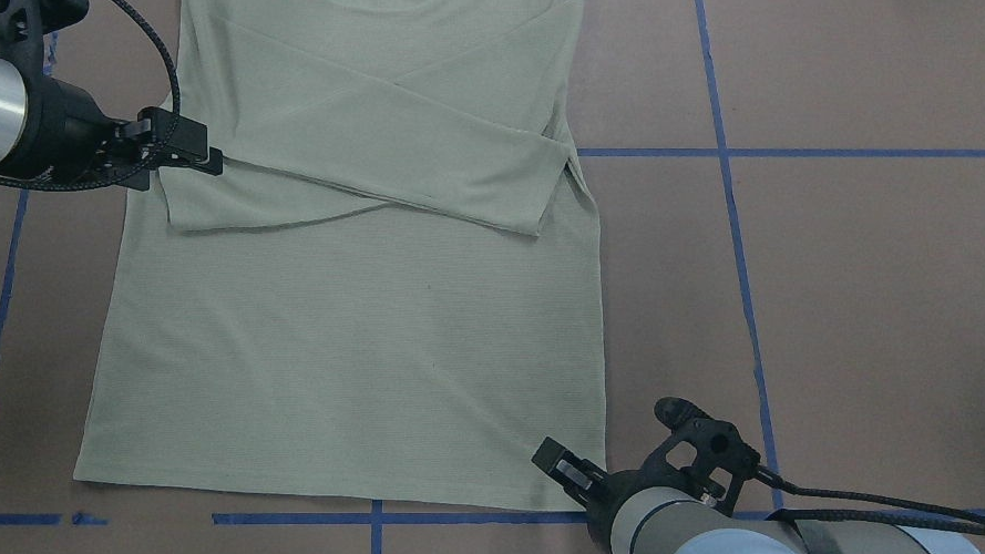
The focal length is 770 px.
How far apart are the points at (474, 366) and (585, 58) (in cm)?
40.6
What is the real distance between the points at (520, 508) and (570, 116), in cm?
44.5
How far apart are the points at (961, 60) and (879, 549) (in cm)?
75.5
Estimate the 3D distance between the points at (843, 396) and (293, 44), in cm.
72.7
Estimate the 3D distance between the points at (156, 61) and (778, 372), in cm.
79.0
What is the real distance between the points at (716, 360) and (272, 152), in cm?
53.8
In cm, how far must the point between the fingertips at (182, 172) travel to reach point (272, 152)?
23.4
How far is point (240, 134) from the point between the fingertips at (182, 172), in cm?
23.9
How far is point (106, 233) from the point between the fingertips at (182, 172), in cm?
24.3
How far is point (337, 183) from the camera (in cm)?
88.0
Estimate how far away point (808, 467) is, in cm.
78.4
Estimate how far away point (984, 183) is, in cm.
89.4
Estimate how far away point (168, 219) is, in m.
0.862
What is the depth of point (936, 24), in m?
0.975
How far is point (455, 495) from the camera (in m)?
0.760
